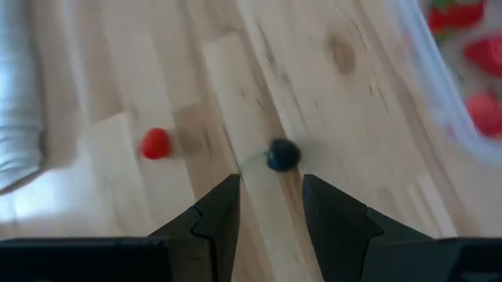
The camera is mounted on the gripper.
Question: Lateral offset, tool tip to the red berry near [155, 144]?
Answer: 9.1 cm to the left

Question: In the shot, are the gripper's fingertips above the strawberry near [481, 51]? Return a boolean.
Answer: false

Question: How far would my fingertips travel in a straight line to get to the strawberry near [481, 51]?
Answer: roughly 18.5 cm

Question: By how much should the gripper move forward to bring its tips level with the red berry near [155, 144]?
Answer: roughly 9.9 cm

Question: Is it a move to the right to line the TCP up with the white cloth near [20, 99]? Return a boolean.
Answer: false

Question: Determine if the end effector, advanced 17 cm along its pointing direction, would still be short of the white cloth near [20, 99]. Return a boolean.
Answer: false

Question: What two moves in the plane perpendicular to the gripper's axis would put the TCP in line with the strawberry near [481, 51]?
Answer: 15.1 cm to the right / 5.6 cm up

